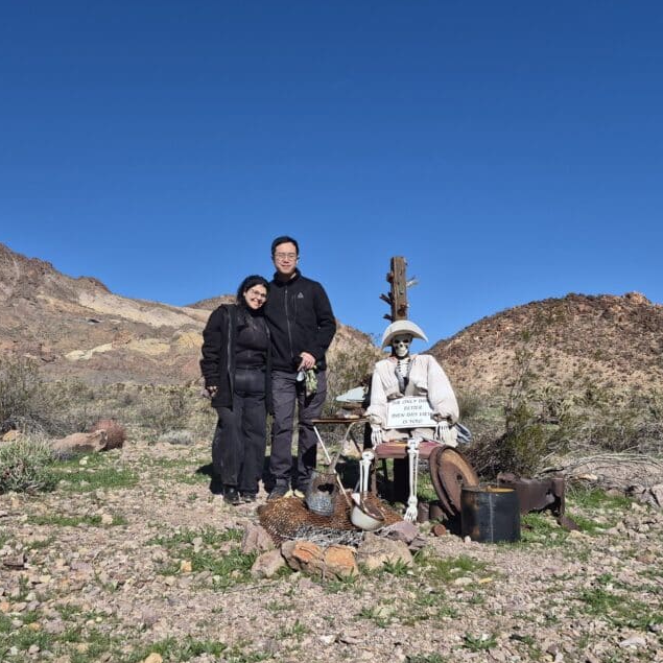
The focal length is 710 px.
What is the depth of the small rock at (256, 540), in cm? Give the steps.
Opposite edges: (241, 546), (275, 546)
Physical size ≈ 16.4 cm
Apparent size = 275 − 241 = 34 px
Distance = focal length × physical size / apparent size = 710 × 16.4 / 34 = 342.5 cm
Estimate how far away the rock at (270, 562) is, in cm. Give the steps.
Opposite edges: (252, 565), (286, 565)
Physical size ≈ 14.3 cm
Apparent size = 286 − 252 = 34 px
Distance = focal length × physical size / apparent size = 710 × 14.3 / 34 = 298.6 cm
